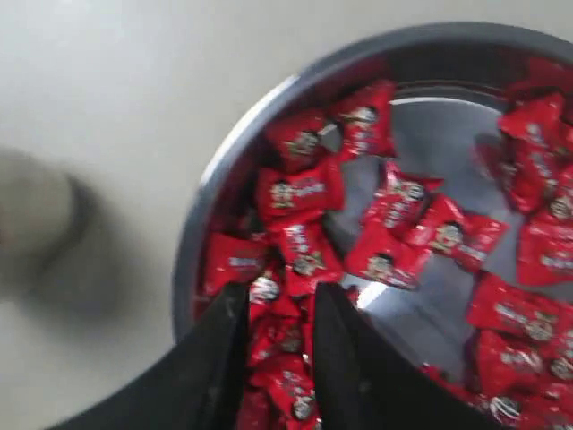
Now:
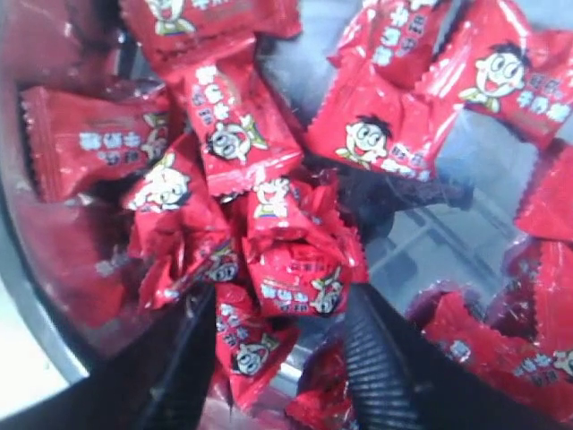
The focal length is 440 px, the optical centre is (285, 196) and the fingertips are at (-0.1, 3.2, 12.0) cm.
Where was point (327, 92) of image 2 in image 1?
[358, 240]
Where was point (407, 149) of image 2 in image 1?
[403, 272]
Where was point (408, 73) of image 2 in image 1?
[403, 233]
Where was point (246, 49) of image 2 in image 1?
[317, 217]
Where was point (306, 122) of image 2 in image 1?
[347, 255]
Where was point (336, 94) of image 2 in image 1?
[363, 241]
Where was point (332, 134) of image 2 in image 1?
[361, 262]
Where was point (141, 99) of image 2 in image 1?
[257, 240]
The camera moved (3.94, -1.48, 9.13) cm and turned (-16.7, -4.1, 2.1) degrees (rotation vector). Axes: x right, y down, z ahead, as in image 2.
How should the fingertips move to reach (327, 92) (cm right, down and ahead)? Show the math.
Same point in image 1: (358, 240)
Lens distortion: small
Without the rotation = (358, 240) rotated by (16.7, 4.1, -2.1) degrees = (392, 107)
Shift in x = 392 − 327 = 65 px
Pixels from centre = 392 − 285 = 107 px
Depth = (focal length × move right − pixels from centre × move ahead) ÷ shift = (440 × 3.94 − 107 × 9.13) ÷ 65 = (1733.6 − 976.91) ÷ 65 = 756.69 ÷ 65 = 11.6 cm
Right of the camera = (x − centre x) × depth ÷ focal length = (327 − 285) × 11.6 ÷ 440 = 1.1 cm
Down from the camera = (y − centre y) × depth ÷ focal length = (92 − 196) × 11.6 ÷ 440 = -2.7 cm
Offset = (right, down, depth) − fingertips = (1.1, -2.7, 11.6) − (-0.1, 3.2, 12.0) = (1.2, -5.9, -0.4) cm
Would the fingertips close on that exact spot? no
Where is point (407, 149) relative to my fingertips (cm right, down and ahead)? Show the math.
Same point in image 1: (403, 272)
Lens distortion: small
Without the rotation = (403, 272) rotated by (16.7, 4.1, -2.1) degrees = (437, 138)
Shift in x = 437 − 407 = 30 px
Pixels from centre = 437 − 285 = 152 px
Depth = (focal length × move right − pixels from centre × move ahead) ÷ shift = (440 × 3.94 − 152 × 9.13) ÷ 30 = (1733.6 − 1387.76) ÷ 30 = 345.84 ÷ 30 = 11.5 cm
Right of the camera = (x − centre x) × depth ÷ focal length = (407 − 285) × 11.5 ÷ 440 = 3.2 cm
Down from the camera = (y − centre y) × depth ÷ focal length = (149 − 196) × 11.5 ÷ 440 = -1.2 cm
Offset = (right, down, depth) − fingertips = (3.2, -1.2, 11.5) − (-0.1, 3.2, 12.0) = (3.3, -4.4, -0.5) cm
Would the fingertips close on that exact spot? no
